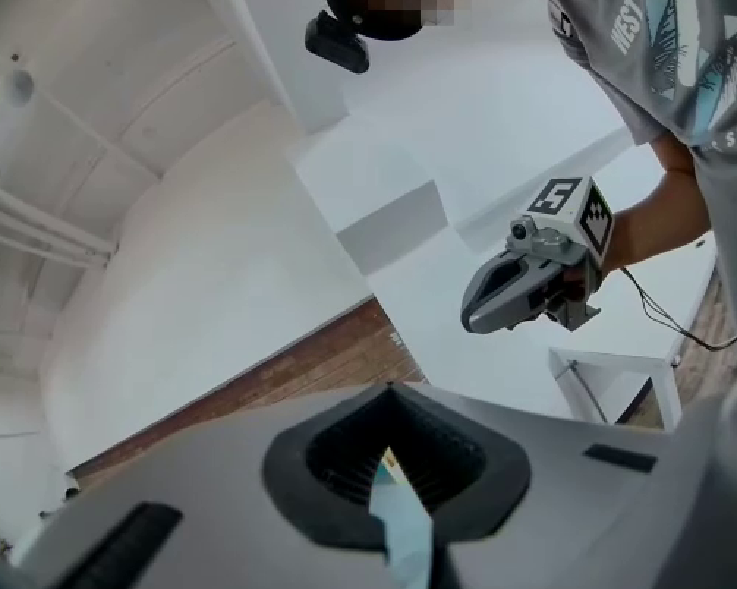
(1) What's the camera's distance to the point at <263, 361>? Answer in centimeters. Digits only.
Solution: 94.7
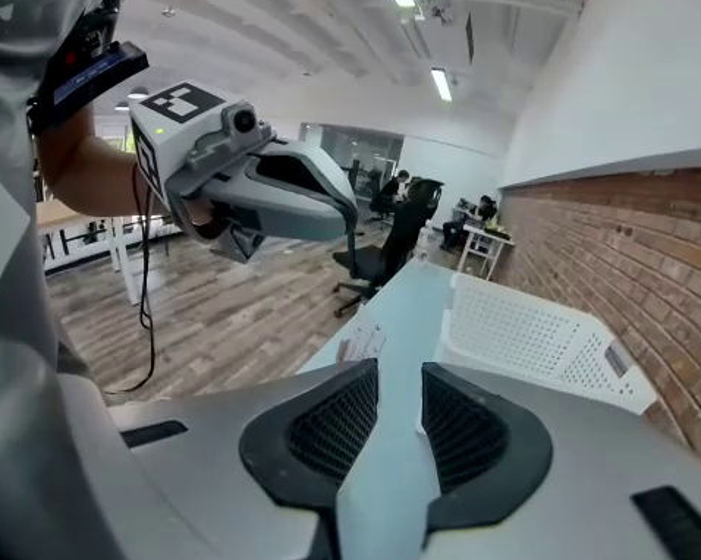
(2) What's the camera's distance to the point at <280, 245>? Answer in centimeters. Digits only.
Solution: 279.7
